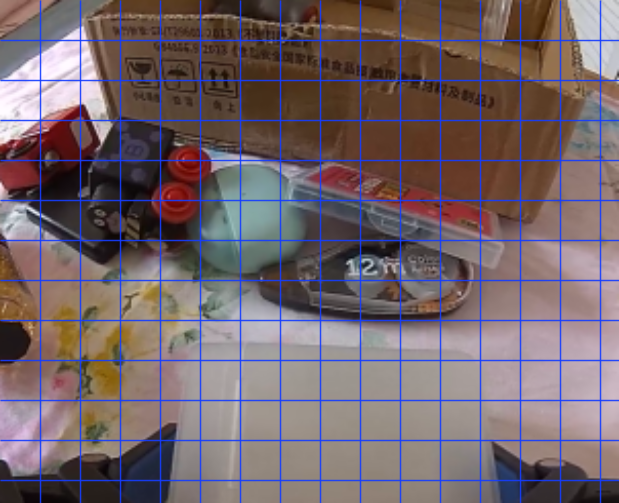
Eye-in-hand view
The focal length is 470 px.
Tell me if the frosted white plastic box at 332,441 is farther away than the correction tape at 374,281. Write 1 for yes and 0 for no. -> 0
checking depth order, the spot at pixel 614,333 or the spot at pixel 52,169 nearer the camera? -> That would be the spot at pixel 614,333.
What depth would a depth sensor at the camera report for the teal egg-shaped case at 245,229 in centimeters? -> 18.9 centimeters.
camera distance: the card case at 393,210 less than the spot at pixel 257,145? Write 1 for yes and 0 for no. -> 1
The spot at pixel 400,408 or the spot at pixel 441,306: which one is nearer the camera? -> Closer: the spot at pixel 400,408
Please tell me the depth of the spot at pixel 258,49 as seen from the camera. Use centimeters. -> That's 20.5 centimeters.
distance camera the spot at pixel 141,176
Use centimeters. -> The depth is 19.1 centimeters.
